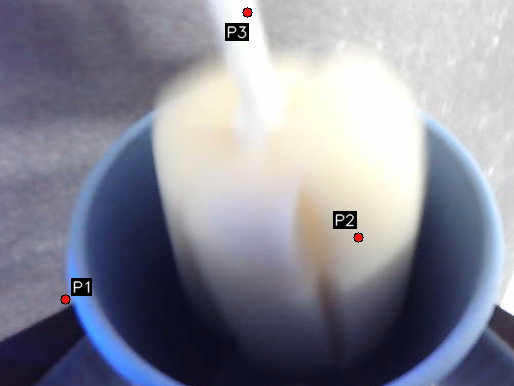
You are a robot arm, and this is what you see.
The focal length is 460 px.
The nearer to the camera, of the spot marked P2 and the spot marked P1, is the spot marked P2.
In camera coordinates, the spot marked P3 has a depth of 163 mm.
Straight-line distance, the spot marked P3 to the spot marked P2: 101 mm.
